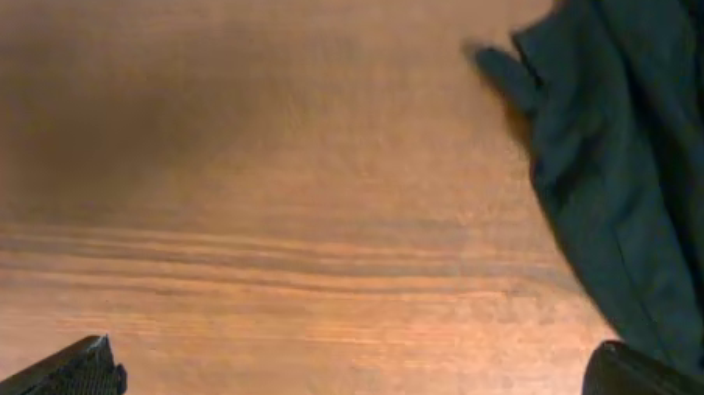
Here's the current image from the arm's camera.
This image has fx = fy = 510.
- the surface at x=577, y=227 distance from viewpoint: 28.9 cm
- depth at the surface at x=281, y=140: 32.0 cm
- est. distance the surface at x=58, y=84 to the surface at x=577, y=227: 34.3 cm
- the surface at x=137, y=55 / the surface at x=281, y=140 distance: 11.9 cm
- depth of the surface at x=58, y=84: 33.5 cm
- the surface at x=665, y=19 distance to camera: 30.9 cm
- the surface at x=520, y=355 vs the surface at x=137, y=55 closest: the surface at x=520, y=355
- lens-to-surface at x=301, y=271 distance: 30.0 cm
